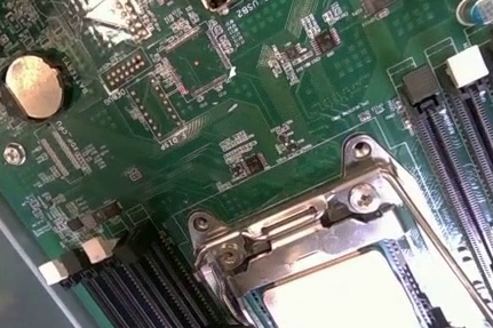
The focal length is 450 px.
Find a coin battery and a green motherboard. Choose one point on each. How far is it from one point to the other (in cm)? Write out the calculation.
Coin battery: pixel (36, 88), depth ≈ 14.2 cm
Green motherboard: pixel (205, 113), depth ≈ 13.9 cm
Offset in the image plane ≈ 5.4 cm
Depth offset = 14.2 - 13.9 = 0.3 cm
Total distance = √(offset in the image plane² + depth offset²) = √(5.4² + 0.3²) = 5.4 cm
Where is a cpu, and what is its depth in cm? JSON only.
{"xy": [348, 309], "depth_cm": 14.6}
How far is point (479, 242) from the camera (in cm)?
13.4
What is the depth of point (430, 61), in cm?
12.0
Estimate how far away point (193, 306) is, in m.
0.167
